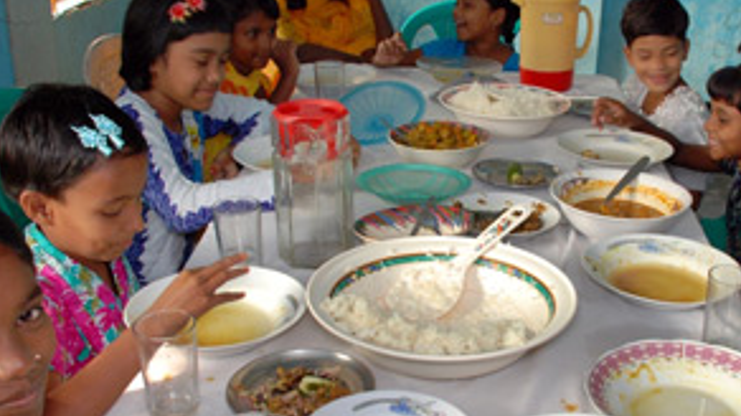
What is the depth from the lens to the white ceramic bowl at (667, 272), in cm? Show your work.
Edge pixels: (583, 257), (734, 263)
Actual size across the line of sight ≈ 31.5 cm
Apparent size = √((734 − 583)² + (263 − 257)²) = 151 px
Focal length ≈ 840 px
Distance from the camera = focal length × actual size / apparent size = 840 × 31.5 / 151 = 175.2 cm
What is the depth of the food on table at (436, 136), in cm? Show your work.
Edge pixels: (391, 135), (481, 134)
Actual size across the line of sight ≈ 25.2 cm
Apparent size = √((481 − 391)² + (135 − 134)²) = 90 px
Distance from the camera = focal length × actual size / apparent size = 840 × 25.2 / 90 = 235.2 cm
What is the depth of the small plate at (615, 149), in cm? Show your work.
Edge pixels: (559, 146), (673, 149)
Actual size across the line of sight ≈ 34.2 cm
Apparent size = √((673 − 559)² + (149 − 146)²) = 114 px
Distance from the camera = focal length × actual size / apparent size = 840 × 34.2 / 114 = 252.0 cm
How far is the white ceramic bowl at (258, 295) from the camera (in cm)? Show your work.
Edge pixels: (126, 324), (305, 302)
Actual size across the line of sight ≈ 33.1 cm
Apparent size = √((305 − 126)² + (324 − 302)²) = 180 px
Distance from the camera = focal length × actual size / apparent size = 840 × 33.1 / 180 = 154.5 cm
